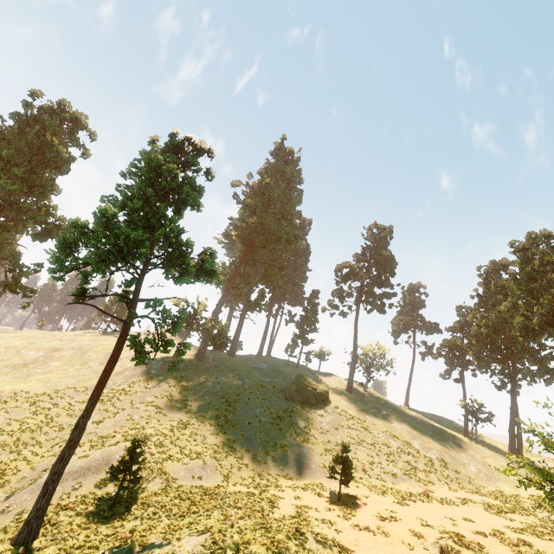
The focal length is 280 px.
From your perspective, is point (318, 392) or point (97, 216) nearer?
point (97, 216)

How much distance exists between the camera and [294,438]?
87.2 feet

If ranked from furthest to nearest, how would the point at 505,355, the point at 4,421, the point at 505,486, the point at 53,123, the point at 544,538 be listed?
the point at 505,355 > the point at 53,123 > the point at 505,486 > the point at 4,421 > the point at 544,538

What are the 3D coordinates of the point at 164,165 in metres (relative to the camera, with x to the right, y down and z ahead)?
(-7.11, -7.06, 17.58)

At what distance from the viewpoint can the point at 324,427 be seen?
101ft

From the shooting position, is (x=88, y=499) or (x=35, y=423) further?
(x=35, y=423)

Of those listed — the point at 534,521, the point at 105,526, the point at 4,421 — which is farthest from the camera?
the point at 4,421

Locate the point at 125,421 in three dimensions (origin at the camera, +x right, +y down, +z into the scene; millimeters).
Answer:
(-13925, 13290, 25391)

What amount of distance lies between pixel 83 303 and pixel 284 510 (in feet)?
53.2

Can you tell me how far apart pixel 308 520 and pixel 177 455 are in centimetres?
1078

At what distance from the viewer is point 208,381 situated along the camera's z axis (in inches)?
1378

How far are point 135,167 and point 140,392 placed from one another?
24.8 m

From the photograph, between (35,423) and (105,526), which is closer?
(105,526)

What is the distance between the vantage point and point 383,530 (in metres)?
15.4

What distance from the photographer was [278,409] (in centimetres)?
3156

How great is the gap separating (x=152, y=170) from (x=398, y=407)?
49.2 m

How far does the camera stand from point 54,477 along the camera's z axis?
13.3 m

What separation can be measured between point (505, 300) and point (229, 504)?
42.1 m

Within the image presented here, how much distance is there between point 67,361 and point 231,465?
30643 millimetres

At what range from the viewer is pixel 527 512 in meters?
22.1

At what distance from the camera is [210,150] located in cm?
2016

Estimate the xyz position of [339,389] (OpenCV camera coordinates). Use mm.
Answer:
(10500, 18755, 46344)

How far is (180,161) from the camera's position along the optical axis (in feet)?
65.7
